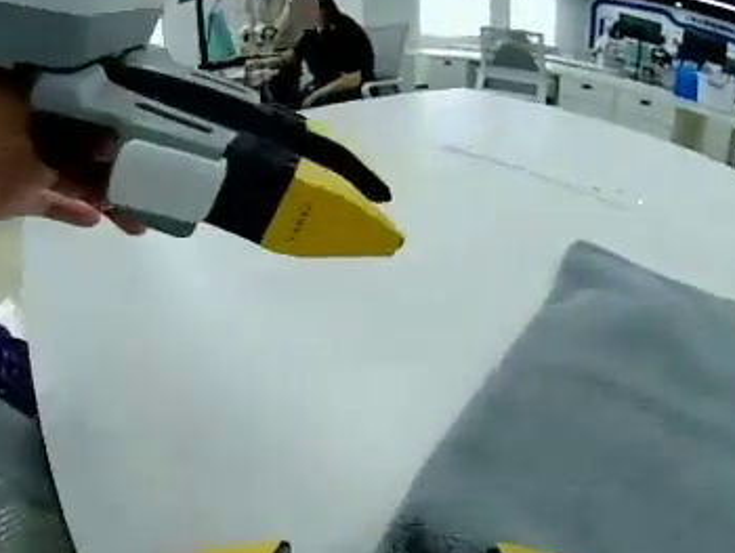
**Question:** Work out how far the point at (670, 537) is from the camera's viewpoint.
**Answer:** About 13.3 cm from the camera.

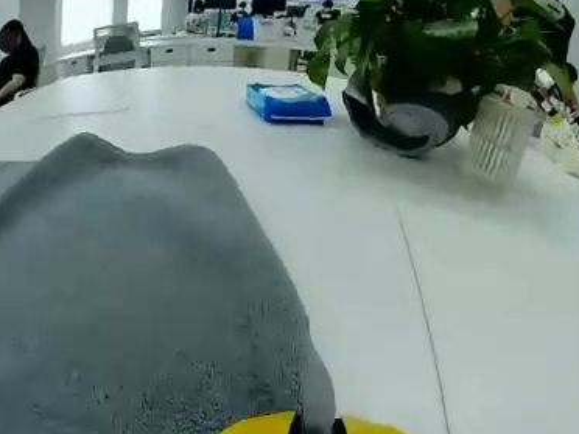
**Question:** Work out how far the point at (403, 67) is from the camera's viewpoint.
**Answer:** About 35.8 cm from the camera.

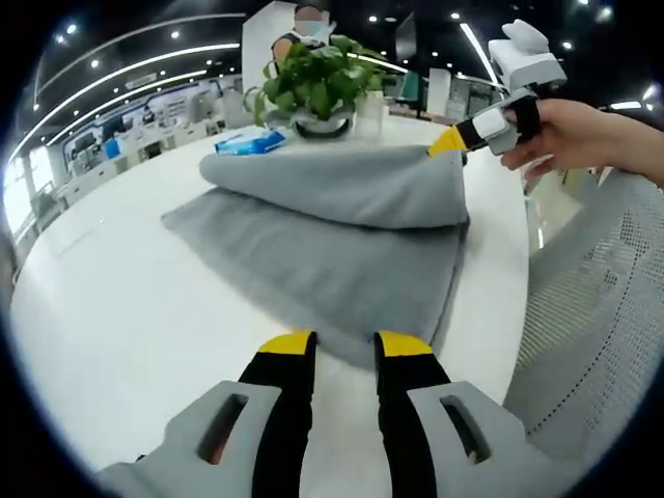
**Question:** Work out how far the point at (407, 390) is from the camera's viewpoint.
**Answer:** About 6.1 cm from the camera.

